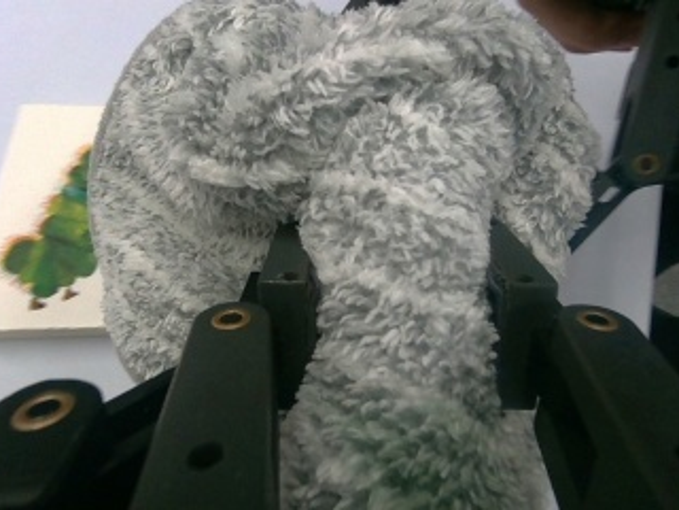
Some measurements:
[INFO] the sock located at 397,160 range from camera: 8.3cm
[INFO] camera depth of pixel 404,98: 8.5cm
[INFO] true distance pixel 327,445 to the sock located at 397,160: 5.0cm
[INFO] point-to-point distance pixel 516,436–pixel 404,98: 6.5cm
